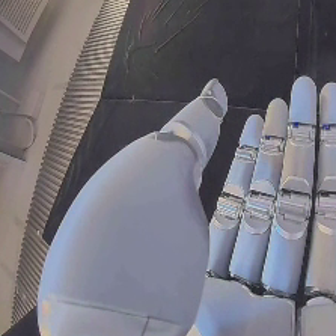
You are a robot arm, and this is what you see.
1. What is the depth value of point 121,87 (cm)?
108.4 cm
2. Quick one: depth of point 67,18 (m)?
1.710 m
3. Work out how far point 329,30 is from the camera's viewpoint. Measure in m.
0.557 m
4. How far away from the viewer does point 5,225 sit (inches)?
57.4 in
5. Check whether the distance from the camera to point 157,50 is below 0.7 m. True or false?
false
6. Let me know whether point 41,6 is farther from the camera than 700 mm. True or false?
true
